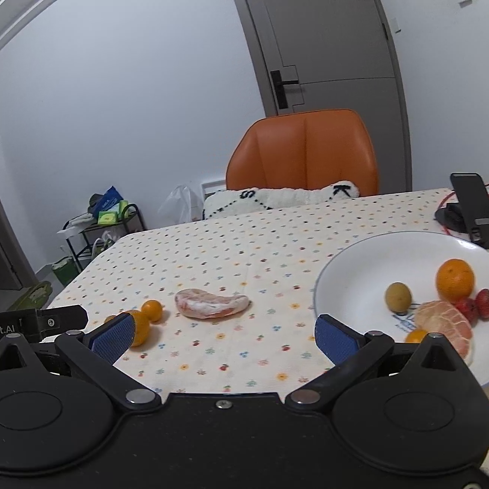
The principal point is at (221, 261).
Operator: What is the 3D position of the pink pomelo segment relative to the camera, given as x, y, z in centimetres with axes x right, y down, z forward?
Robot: (-1.2, 5.7, 28.8)
